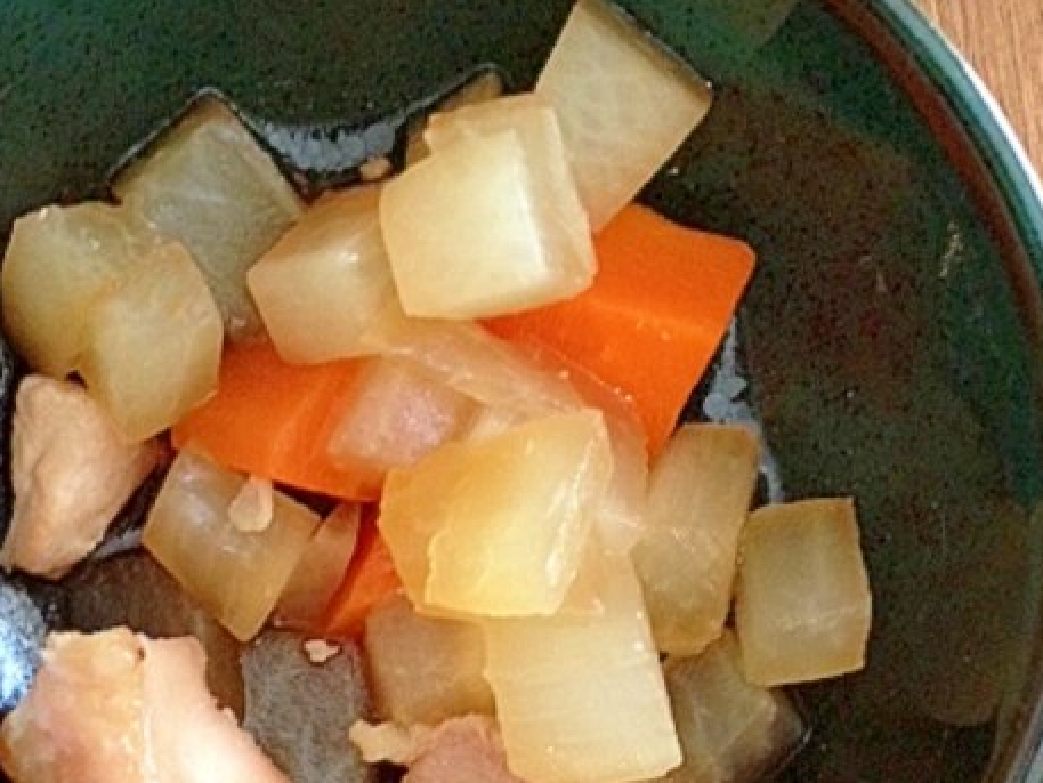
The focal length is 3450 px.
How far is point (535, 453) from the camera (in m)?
0.332
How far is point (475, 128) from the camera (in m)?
0.333
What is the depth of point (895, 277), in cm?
33.5
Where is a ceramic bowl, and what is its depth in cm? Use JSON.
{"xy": [329, 55], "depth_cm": 35.0}
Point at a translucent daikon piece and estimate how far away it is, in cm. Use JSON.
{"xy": [617, 103], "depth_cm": 33.9}
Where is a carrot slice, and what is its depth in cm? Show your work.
Position in the image: (644, 313)
Edge pixels: (576, 364), (740, 240)
Span in the image = sqrt((740 - 576)**2 + (364 - 240)**2) = 206 px
True span ~ 2.1 cm
Depth = focal length * true span / span in the image = 3450 * 2.1 / 206 = 35.2 cm
